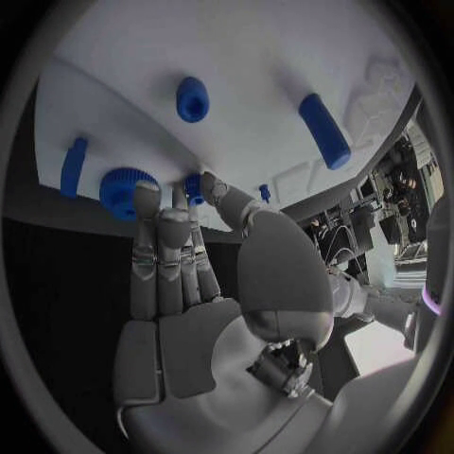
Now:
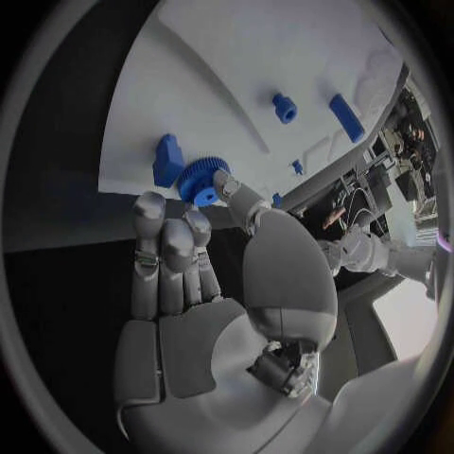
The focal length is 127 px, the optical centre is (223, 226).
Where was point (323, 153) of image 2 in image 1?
[300, 182]
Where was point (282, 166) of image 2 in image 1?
[245, 189]
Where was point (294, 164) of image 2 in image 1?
[261, 188]
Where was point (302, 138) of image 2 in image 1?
[267, 157]
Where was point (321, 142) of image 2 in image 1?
[297, 168]
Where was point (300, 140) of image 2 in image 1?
[264, 159]
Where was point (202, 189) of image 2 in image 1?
[122, 201]
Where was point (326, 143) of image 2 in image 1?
[304, 170]
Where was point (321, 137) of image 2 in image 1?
[296, 161]
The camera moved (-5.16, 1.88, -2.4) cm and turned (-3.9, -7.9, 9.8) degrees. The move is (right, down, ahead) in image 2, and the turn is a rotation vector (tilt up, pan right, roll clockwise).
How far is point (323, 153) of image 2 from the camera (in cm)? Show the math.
Match in image 1: (300, 182)
Lens distortion: too large to triangulate
Estimated depth ~ 17.5 cm
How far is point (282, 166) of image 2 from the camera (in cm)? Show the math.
Match in image 1: (245, 189)
Lens distortion: too large to triangulate
Estimated depth ~ 18.6 cm
